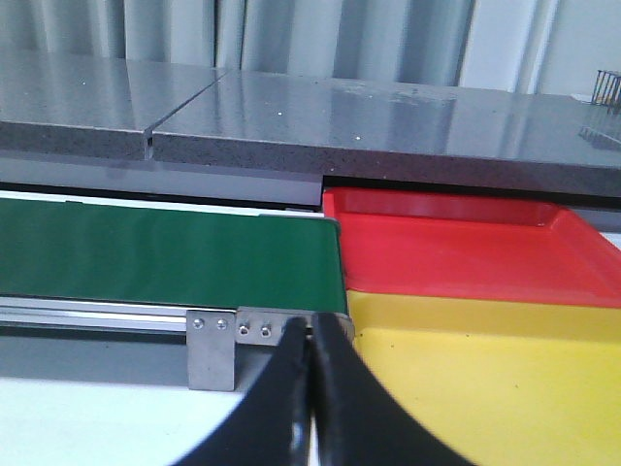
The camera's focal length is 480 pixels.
**How far is the bright yellow tray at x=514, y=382 in front of your fingers, counting only the direction they point? Measure in m.**
0.207 m

**Euclidean distance, fingertips → the long glossy green conveyor belt? Measure in m.**
0.322 m

**Is the bright yellow tray located on the left relative to the gripper in this image? (Y/N)**
N

